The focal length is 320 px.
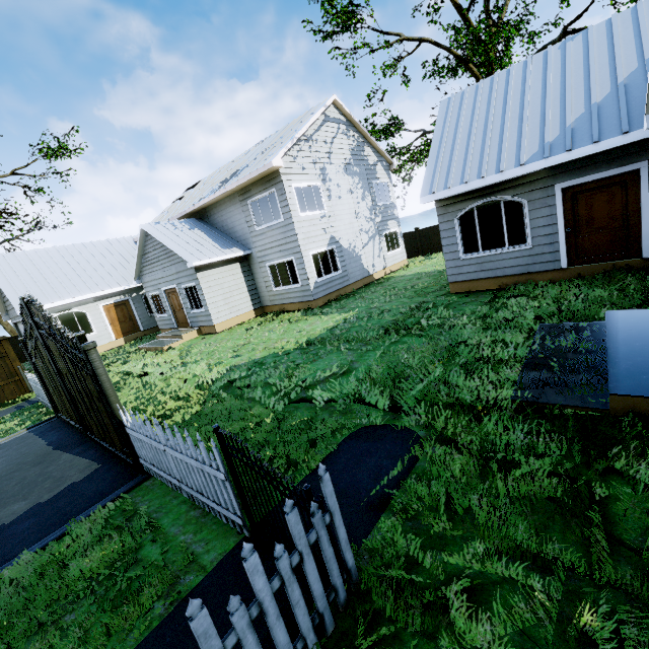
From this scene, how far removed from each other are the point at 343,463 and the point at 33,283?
20719 millimetres

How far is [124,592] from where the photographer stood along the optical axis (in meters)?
3.34

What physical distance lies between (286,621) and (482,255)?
1025 centimetres

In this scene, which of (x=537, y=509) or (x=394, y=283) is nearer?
(x=537, y=509)

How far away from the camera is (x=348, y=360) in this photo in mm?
7695

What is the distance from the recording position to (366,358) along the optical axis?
7531 mm

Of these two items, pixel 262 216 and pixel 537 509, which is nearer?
pixel 537 509

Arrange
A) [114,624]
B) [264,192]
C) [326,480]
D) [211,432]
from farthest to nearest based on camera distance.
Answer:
[264,192] > [211,432] > [114,624] > [326,480]

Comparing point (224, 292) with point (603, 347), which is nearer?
point (603, 347)

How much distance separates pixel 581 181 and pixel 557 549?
358 inches

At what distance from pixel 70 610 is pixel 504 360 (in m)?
6.38

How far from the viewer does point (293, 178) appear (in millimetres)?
14180

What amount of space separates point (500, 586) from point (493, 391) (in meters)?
2.53

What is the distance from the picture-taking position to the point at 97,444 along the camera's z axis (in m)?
7.25

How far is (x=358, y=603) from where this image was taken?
2645mm

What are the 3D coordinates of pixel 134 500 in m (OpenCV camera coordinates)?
(-2.90, 2.68, 4.95)

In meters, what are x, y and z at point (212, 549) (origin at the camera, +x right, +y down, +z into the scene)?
(-1.23, 2.47, 3.57)

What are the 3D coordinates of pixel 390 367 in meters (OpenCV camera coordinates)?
(1.38, 0.90, 6.74)

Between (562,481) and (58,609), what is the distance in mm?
5184

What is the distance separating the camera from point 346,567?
106 inches

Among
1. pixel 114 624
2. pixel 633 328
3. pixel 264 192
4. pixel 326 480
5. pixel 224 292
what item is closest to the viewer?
pixel 326 480

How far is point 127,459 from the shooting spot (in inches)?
233

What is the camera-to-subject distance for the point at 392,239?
20.8 m
